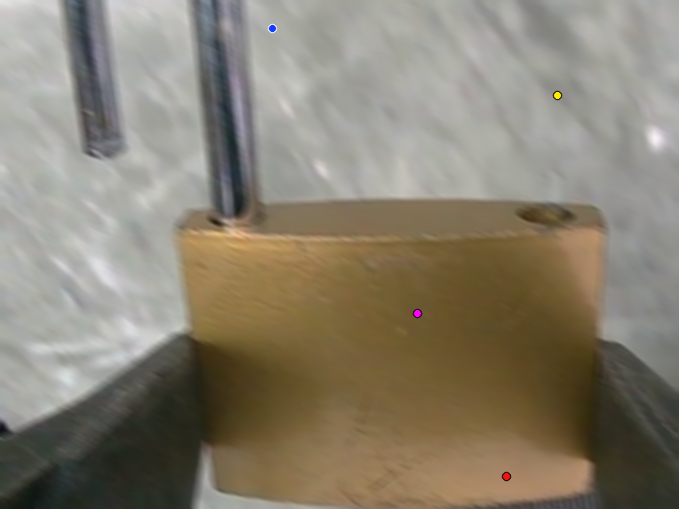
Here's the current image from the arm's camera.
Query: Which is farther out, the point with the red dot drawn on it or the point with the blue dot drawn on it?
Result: the point with the blue dot drawn on it
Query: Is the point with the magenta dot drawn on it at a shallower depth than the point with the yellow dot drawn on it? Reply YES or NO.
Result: YES
